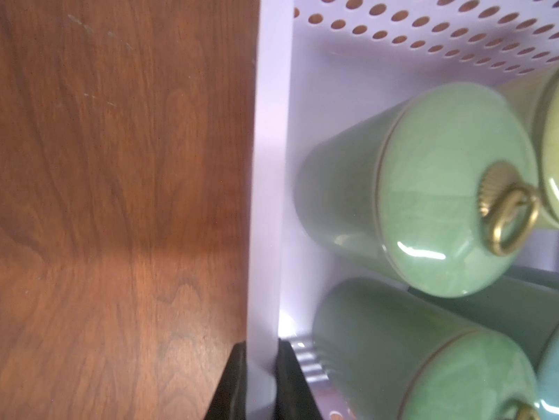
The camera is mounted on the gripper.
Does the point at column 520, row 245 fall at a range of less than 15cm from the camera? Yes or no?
Yes.
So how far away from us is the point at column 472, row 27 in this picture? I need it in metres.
0.148
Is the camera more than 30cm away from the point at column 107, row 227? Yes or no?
No.
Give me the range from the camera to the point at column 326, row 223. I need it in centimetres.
12.9
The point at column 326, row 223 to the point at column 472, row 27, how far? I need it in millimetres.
140
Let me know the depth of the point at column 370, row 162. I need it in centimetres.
9.4
